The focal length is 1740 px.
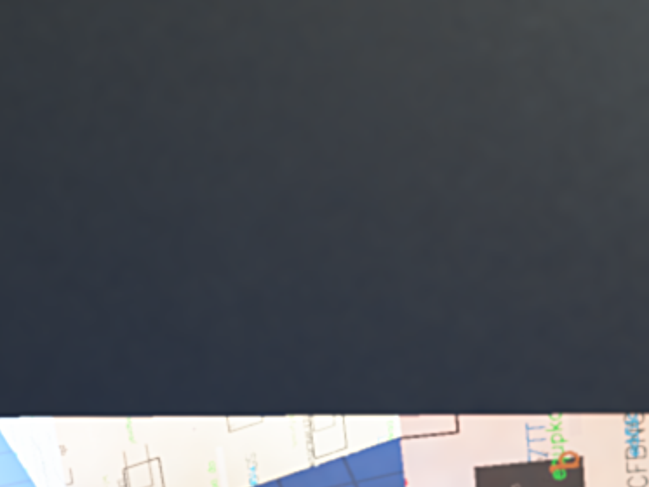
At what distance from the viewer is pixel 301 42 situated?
1.035ft

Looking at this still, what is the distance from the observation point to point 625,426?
1.491 feet

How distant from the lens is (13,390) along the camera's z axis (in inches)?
14.11

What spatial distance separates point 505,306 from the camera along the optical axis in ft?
1.078

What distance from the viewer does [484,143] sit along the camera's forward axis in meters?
0.316

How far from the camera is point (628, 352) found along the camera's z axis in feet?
1.073

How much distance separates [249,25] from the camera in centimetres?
31.6
